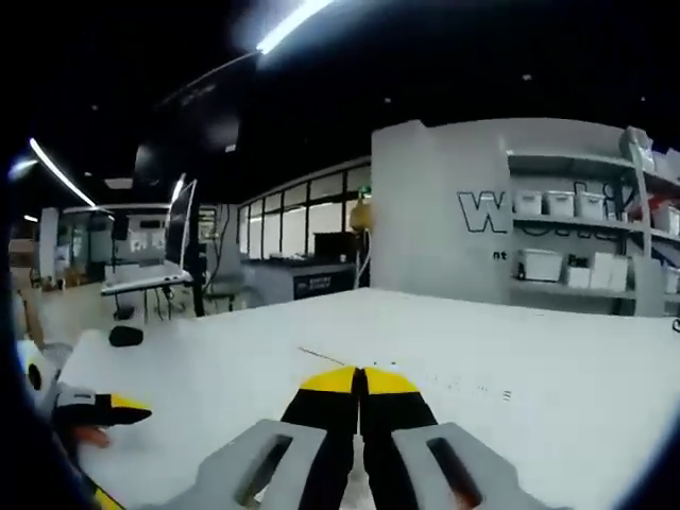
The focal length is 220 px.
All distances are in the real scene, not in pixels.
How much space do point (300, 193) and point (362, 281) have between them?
9.828ft

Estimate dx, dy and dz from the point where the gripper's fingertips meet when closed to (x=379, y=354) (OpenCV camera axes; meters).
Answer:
(0.040, 0.120, 0.282)

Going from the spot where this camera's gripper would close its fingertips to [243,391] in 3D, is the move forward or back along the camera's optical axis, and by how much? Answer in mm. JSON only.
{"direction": "forward", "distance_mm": 128}

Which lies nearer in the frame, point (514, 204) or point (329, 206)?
point (514, 204)

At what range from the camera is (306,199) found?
4875 mm

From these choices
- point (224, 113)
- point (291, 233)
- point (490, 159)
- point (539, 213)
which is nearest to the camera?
point (224, 113)

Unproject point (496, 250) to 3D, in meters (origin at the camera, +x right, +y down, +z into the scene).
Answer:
(1.701, -0.168, 2.264)

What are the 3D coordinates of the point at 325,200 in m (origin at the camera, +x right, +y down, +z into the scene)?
(-0.585, -1.359, 4.587)

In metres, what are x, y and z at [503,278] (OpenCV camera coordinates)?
(1.764, 0.171, 2.210)

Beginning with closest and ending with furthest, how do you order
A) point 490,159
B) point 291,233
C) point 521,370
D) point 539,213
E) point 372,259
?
point 521,370 → point 539,213 → point 490,159 → point 372,259 → point 291,233

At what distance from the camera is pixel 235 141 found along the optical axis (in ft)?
1.386

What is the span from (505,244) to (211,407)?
111.71 inches

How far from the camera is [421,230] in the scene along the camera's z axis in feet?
9.167

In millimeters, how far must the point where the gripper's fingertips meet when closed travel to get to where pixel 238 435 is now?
198

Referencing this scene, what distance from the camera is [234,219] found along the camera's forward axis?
5.854 metres

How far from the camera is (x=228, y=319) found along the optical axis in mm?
556

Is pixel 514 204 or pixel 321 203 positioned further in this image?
pixel 321 203

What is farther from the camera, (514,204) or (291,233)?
(291,233)

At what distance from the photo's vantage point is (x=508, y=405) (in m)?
0.205

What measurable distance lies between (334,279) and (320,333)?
85.47 inches

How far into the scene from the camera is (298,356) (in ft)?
1.272

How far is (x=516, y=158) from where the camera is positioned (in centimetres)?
157.1

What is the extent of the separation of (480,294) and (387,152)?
8.398 ft

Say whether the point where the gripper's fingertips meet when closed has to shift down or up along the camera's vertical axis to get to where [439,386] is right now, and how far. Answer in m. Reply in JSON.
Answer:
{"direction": "down", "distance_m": 0.130}

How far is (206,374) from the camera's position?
0.904 ft

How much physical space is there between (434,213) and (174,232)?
2.740m

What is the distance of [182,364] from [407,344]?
45.4 cm
